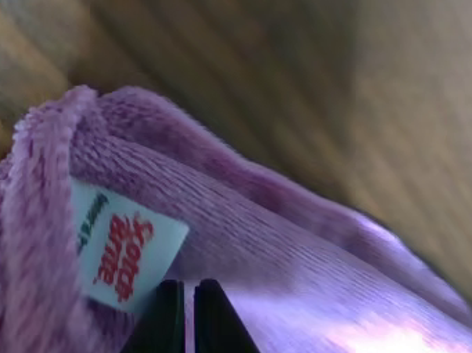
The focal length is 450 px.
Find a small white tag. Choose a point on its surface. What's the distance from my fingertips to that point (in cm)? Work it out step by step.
Where the fingertips would meet: at (177, 301), depth ≈ 9.5 cm
Small white tag: at (130, 238), depth ≈ 10.4 cm
Forward = object depth − fingertip depth = 10.4 − 9.5 = 0.9 cm
Right of the fingertips ≈ -1.1 cm
Down from the fingertips ≈ -1.2 cm
Straight-line distance = √(forward² + right² + down²) = √(0.9² + (-1.1)² + (-1.2)²) = 1.9 cm
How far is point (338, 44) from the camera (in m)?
0.141
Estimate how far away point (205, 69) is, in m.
0.121
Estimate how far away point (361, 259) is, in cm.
16.3
